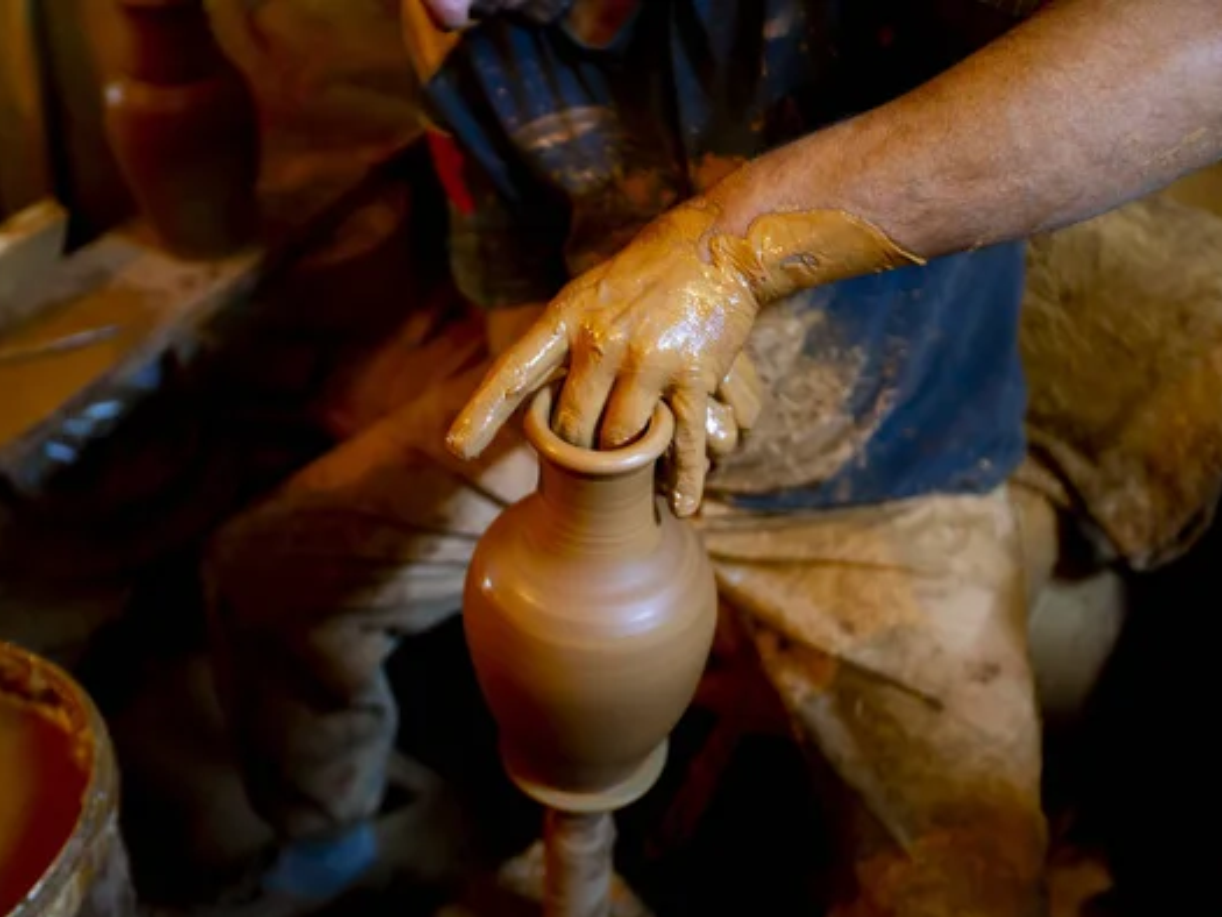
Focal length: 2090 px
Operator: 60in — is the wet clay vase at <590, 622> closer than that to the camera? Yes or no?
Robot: yes
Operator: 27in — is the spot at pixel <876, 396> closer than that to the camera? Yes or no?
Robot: no
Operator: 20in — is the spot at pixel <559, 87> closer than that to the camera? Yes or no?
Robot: no
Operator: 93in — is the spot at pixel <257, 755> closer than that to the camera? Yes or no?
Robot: yes
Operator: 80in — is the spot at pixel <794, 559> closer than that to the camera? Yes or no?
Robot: yes
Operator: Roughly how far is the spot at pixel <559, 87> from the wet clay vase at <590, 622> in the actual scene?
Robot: 40.1cm
